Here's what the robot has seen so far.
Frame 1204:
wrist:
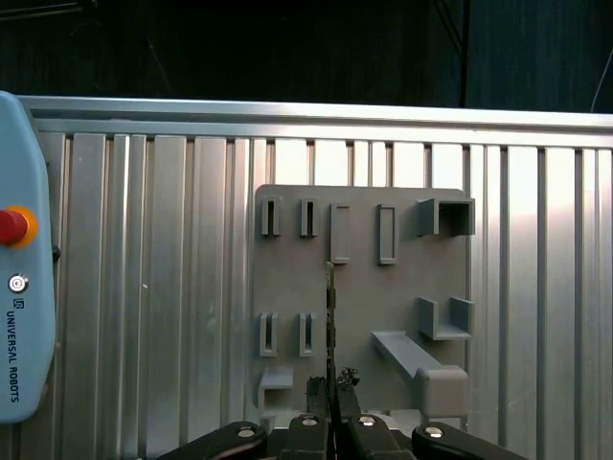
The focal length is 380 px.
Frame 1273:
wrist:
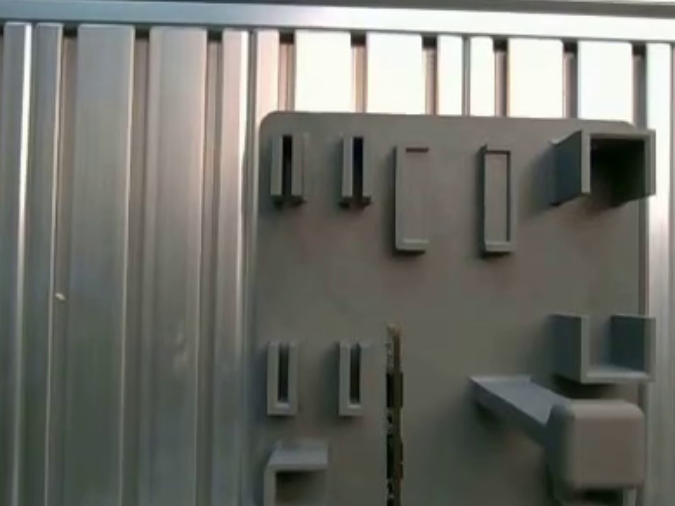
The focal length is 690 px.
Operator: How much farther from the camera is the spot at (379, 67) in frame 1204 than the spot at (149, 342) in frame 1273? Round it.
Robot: 0.82 m.
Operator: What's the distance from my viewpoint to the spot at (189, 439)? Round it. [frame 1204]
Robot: 0.36 m.
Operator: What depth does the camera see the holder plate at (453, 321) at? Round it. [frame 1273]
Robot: 0.37 m.
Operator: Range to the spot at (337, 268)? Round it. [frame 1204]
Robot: 0.37 m.
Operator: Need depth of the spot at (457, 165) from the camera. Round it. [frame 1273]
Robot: 0.37 m.
